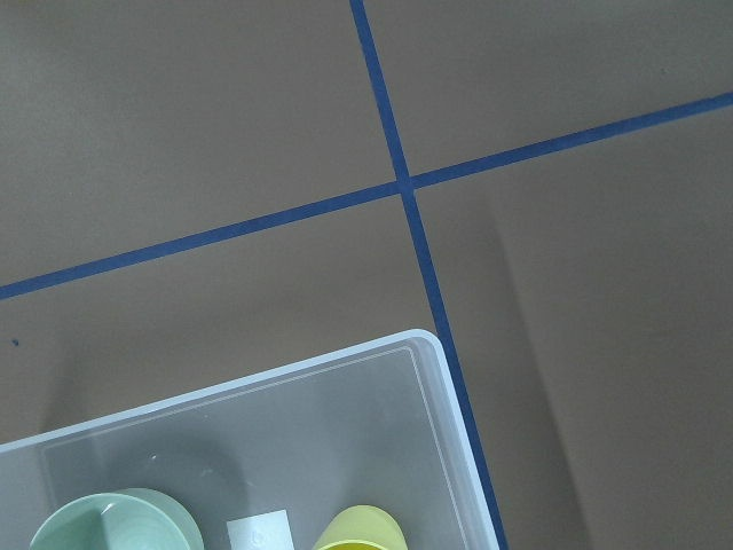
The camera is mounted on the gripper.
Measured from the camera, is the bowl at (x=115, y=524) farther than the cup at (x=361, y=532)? Yes
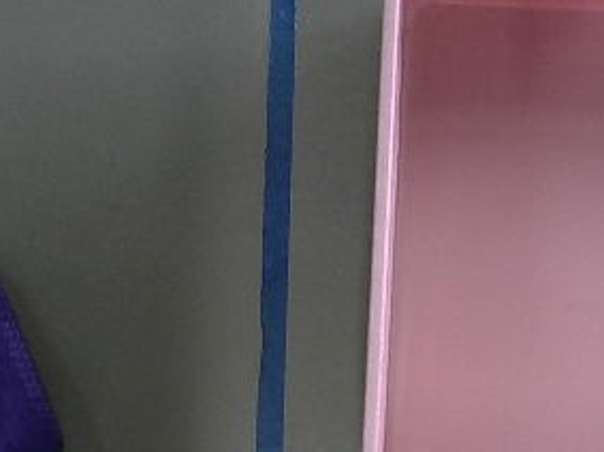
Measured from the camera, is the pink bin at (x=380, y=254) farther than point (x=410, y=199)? No
